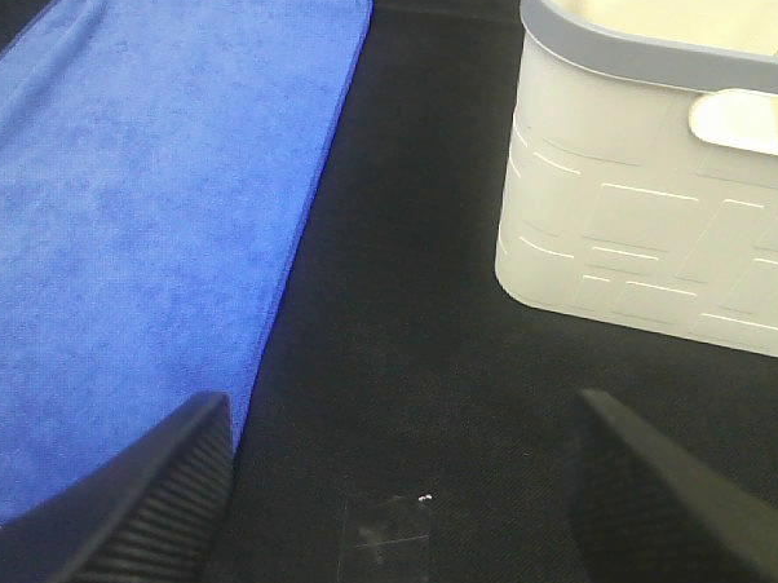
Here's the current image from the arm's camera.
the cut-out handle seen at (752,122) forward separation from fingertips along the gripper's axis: 17 centimeters.
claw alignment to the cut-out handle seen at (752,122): 15 centimeters right / 3 centimeters up.
